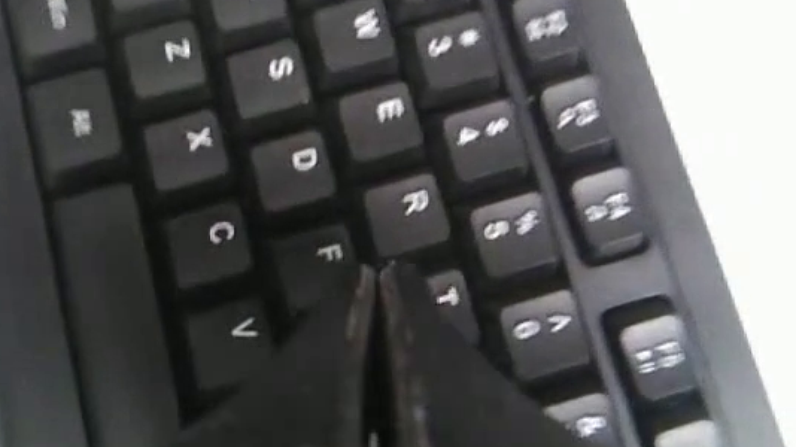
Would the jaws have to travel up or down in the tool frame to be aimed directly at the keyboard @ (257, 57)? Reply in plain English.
To aim directly at the keyboard @ (257, 57), the end effector must shift, in its own frame, up.

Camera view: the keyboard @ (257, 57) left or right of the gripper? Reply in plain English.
The lateral correction needed for the keyboard @ (257, 57) is to the left.

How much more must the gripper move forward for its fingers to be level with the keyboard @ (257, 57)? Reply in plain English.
Projected onto the approach axis, the distance from the fingertips to the keyboard @ (257, 57) comes to 4.4 centimeters.

